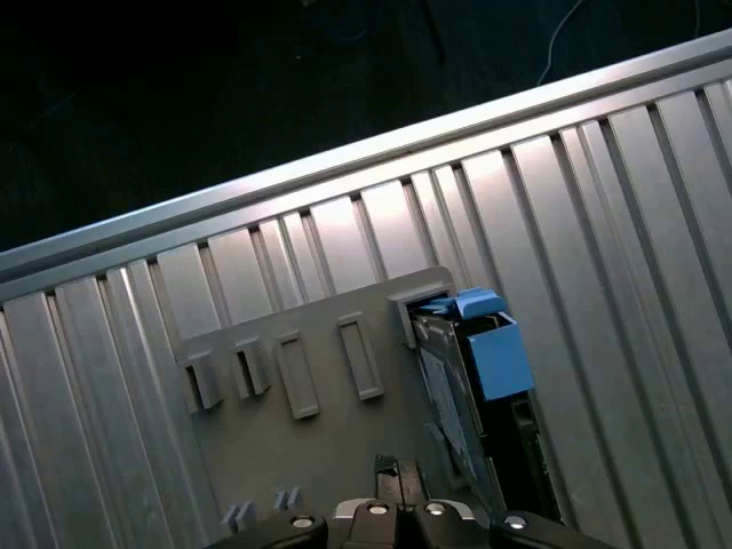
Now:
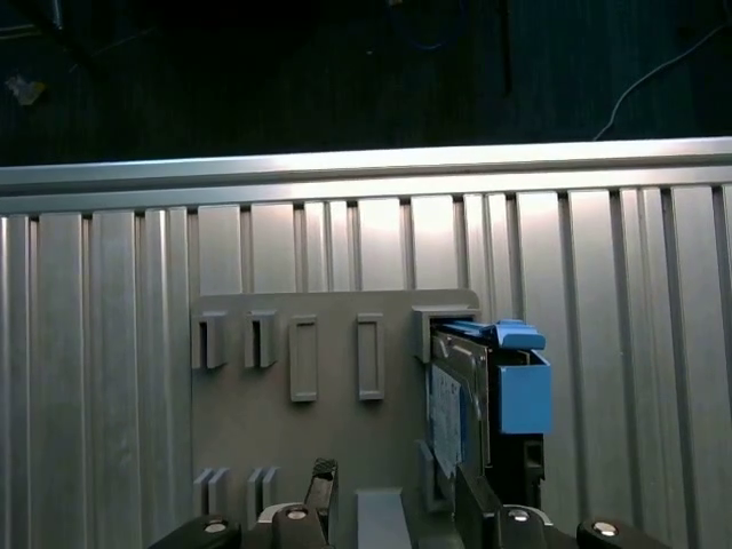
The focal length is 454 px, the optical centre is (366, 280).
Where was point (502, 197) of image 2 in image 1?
[448, 168]
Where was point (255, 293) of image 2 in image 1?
[234, 324]
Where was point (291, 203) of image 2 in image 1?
[245, 227]
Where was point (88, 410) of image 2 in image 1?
[102, 480]
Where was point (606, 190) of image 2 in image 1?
[546, 135]
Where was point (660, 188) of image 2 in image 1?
[597, 120]
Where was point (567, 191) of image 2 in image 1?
[509, 146]
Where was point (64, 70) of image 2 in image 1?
[4, 152]
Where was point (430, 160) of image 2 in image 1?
[369, 151]
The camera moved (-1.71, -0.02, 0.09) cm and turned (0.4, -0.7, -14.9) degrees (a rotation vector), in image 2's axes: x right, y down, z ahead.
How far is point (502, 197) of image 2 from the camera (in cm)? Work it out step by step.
Match in image 1: (448, 168)
Lens distortion: small
With the camera's turn undone = (448, 168) rotated by (-0.4, 0.7, 14.9) degrees = (479, 197)
Shift in x = 479 − 502 = -23 px
Pixels from centre = 479 − 366 = 113 px
Depth = (focal length × move right − pixels from centre × move ahead) ÷ shift = (454 × (-1.71) − 113 × 0.09) ÷ (-23) = (-776.34 − 10.17) ÷ (-23) = -786.51 ÷ (-23) = 34.2 cm
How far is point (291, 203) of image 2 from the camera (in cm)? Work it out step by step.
Match in image 1: (245, 227)
Lens distortion: small
With the camera's turn undone = (245, 227) rotated by (-0.4, 0.7, 14.9) degrees = (268, 202)
Shift in x = 268 − 291 = -23 px
Pixels from centre = 268 − 366 = -98 px
Depth = (focal length × move right − pixels from centre × move ahead) ÷ shift = (454 × (-1.71) − (-98) × 0.09) ÷ (-23) = (-776.34 − (-8.82)) ÷ (-23) = -767.52 ÷ (-23) = 33.4 cm
